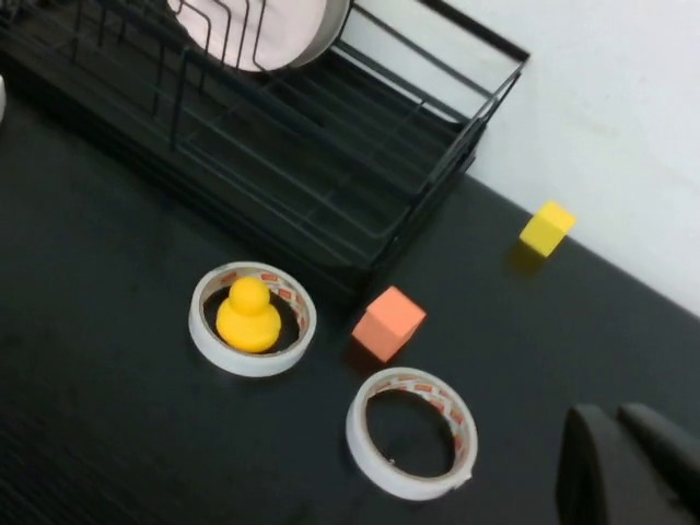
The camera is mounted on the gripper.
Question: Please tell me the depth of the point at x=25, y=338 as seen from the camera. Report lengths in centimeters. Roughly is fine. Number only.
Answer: 46

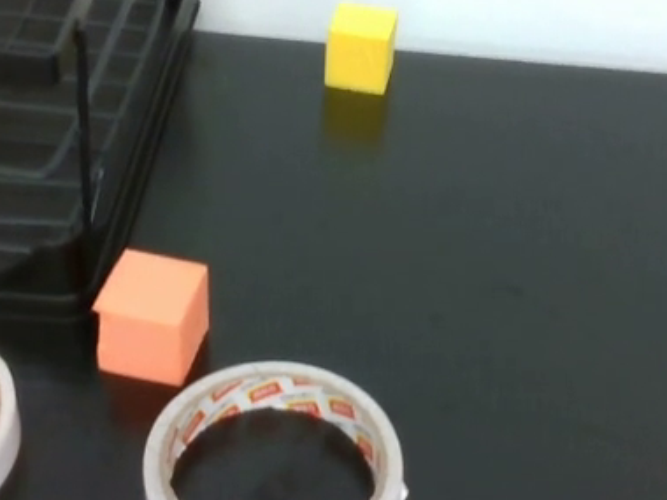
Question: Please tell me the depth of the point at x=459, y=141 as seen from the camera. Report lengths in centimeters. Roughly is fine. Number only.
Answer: 61

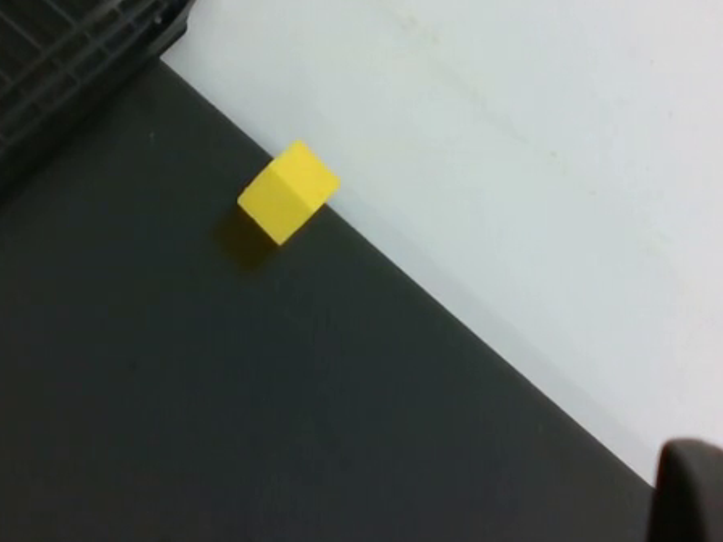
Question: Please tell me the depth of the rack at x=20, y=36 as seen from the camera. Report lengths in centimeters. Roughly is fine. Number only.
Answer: 52

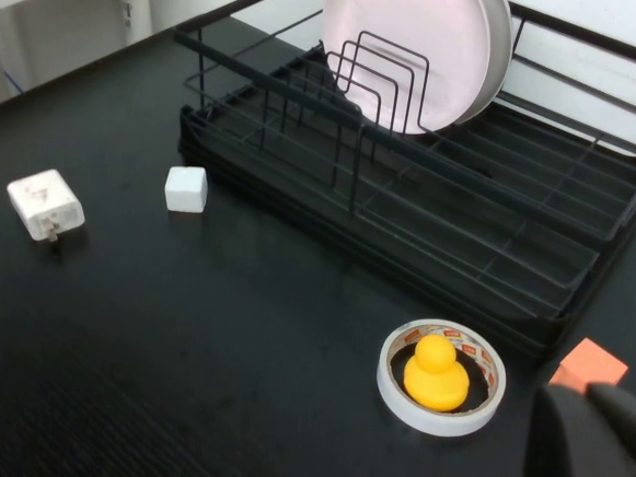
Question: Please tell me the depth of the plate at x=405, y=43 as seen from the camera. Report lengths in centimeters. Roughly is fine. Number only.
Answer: 71

